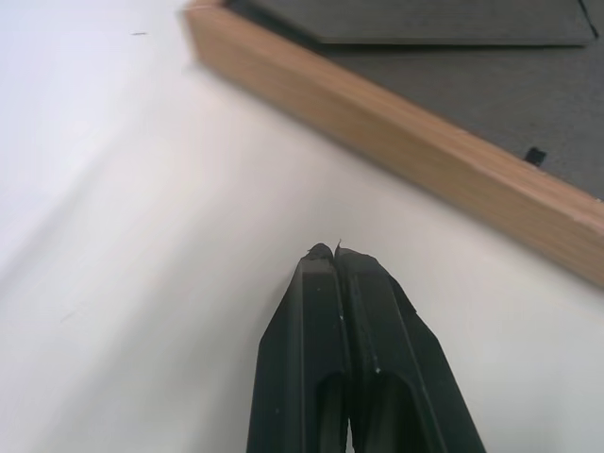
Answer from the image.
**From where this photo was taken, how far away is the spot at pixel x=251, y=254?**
~10.5 cm

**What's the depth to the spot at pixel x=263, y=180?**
~11.5 cm

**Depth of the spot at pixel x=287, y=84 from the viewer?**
~11.0 cm

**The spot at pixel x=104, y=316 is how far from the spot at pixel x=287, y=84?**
~8.2 cm

